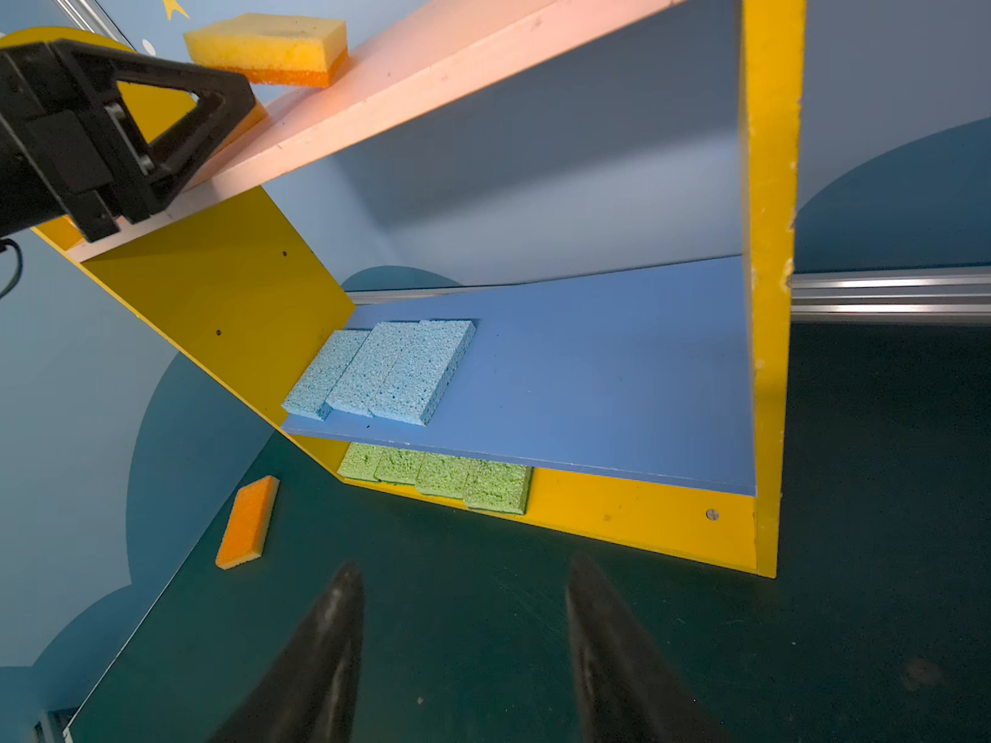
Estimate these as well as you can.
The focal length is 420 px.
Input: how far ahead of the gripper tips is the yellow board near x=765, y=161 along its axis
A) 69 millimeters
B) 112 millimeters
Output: A)
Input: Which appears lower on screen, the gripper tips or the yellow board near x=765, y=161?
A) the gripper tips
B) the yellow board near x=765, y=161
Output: A)
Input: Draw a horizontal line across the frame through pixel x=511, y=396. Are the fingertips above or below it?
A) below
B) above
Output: A)
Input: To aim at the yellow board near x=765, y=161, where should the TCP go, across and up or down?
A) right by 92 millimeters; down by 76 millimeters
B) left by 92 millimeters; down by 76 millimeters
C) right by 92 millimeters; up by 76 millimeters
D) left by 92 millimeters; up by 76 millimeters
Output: C)
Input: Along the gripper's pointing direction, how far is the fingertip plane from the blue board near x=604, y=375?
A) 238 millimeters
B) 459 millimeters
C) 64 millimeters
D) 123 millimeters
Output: A)
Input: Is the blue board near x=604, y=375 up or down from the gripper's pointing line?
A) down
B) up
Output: A)
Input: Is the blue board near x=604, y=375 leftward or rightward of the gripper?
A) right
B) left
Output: A)
